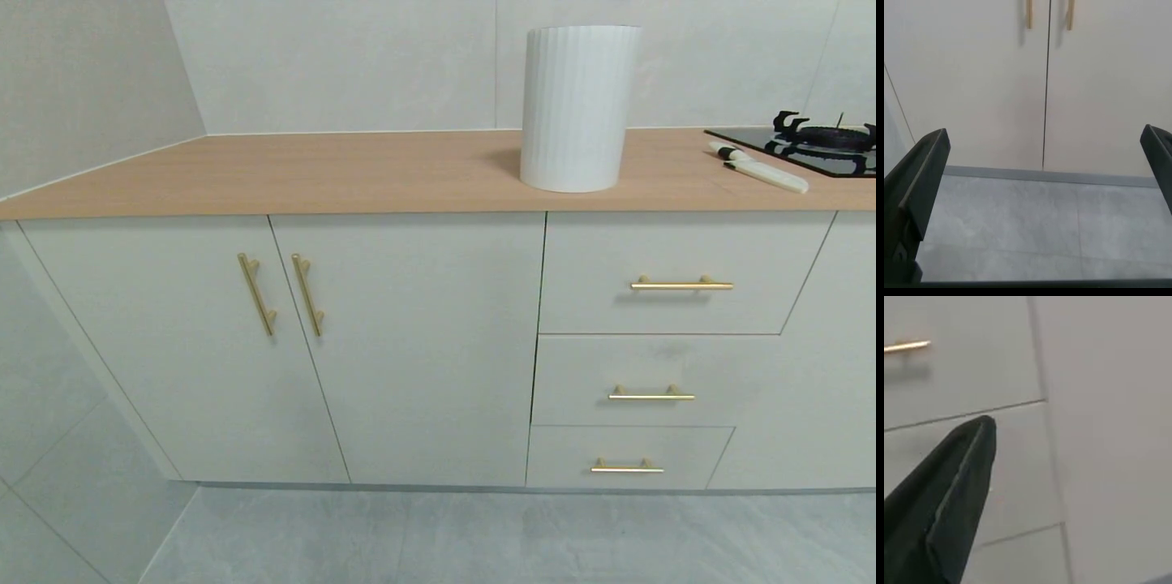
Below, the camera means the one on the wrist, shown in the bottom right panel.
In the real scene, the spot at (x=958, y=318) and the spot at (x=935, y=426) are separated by 145 mm, point to point.
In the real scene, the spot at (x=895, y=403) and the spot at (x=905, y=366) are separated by 51 mm, point to point.
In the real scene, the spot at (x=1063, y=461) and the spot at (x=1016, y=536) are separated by 150 mm, point to point.
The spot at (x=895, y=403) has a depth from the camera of 601 mm.
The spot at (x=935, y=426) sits 626 mm from the camera.
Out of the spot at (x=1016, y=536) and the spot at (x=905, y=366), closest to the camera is the spot at (x=905, y=366).
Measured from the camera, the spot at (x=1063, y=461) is 697 mm away.
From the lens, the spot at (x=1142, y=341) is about 621 mm away.
